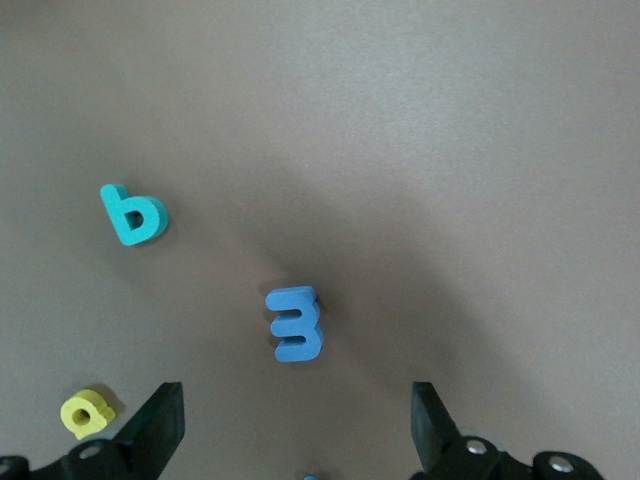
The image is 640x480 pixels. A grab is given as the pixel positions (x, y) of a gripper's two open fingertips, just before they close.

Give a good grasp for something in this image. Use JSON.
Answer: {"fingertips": [[61, 380], [117, 440]]}

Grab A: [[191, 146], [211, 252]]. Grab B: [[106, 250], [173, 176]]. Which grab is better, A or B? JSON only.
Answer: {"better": "B", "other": "misses"}

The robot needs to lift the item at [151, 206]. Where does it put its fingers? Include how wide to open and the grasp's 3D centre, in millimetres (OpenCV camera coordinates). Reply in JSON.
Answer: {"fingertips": [[127, 159], [151, 260]], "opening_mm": 52, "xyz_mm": [-92, -17, 194]}

